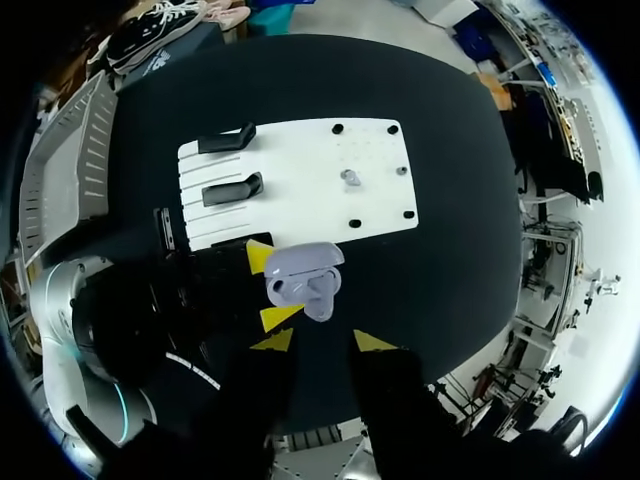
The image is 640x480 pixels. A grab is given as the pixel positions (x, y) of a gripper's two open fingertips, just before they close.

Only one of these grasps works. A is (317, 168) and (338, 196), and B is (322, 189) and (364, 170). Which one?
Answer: B

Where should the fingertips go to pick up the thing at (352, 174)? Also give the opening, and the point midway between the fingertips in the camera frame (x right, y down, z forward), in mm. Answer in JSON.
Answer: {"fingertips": [[337, 158], [357, 201]], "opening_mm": 56, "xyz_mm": [28, -84, 237]}

